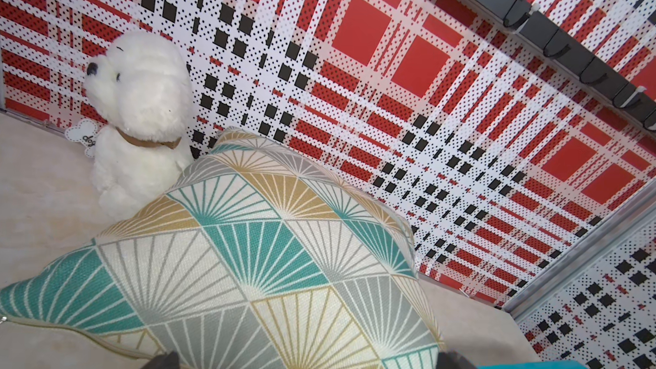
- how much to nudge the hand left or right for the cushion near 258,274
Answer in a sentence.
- The TCP must translate sideways to align with the cushion near 258,274, by 4 centimetres left.
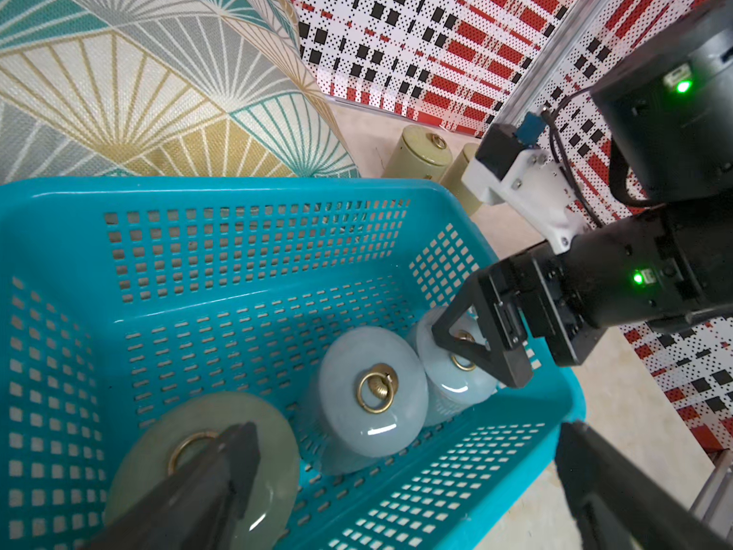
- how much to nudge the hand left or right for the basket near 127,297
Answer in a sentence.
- The TCP must translate sideways to align with the basket near 127,297, by 21 centimetres left.
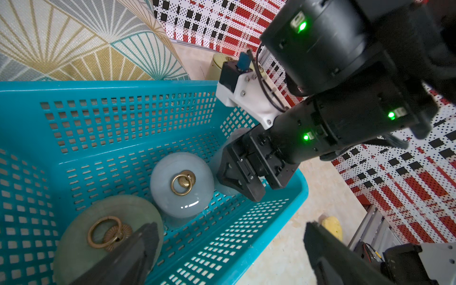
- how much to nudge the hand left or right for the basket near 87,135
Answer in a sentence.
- The TCP must translate sideways to align with the basket near 87,135, by 20 centimetres left.
